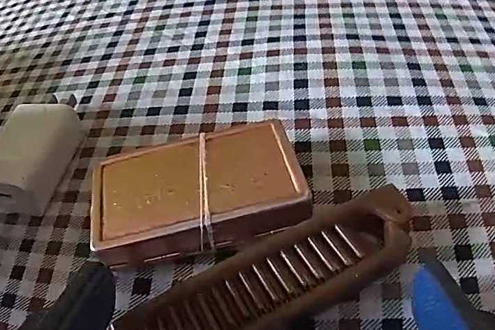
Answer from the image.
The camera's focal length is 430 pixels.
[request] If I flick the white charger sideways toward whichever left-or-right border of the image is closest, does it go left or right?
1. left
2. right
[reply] 1.
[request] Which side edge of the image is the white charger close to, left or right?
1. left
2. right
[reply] 1.
